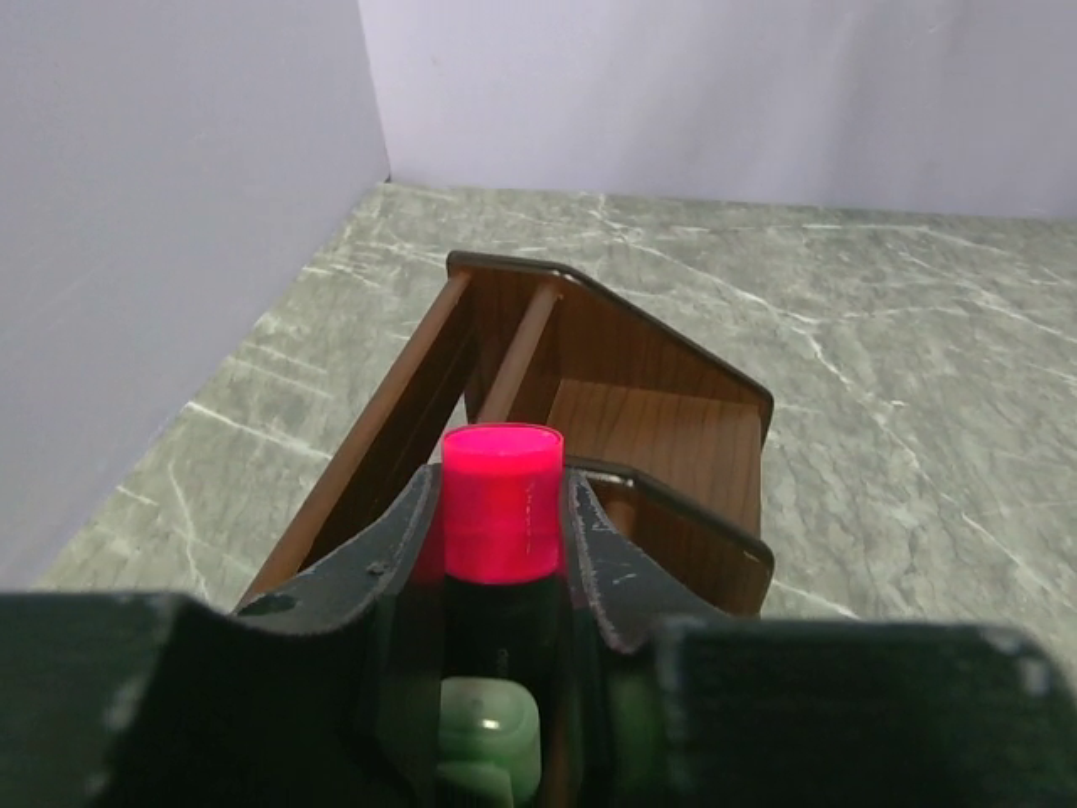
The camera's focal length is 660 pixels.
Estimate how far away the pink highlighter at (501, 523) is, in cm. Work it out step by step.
True size ≈ 5.3 cm
Edge pixels: (498, 676), (503, 424)
Size in the image = √((503 − 498)² + (676 − 424)²) = 252 px
Distance from the camera = focal length × true size ÷ size in the image = 660 × 5.3 ÷ 252 = 13.9 cm
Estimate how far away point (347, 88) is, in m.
0.564
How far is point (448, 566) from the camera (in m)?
0.138
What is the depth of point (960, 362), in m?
0.411
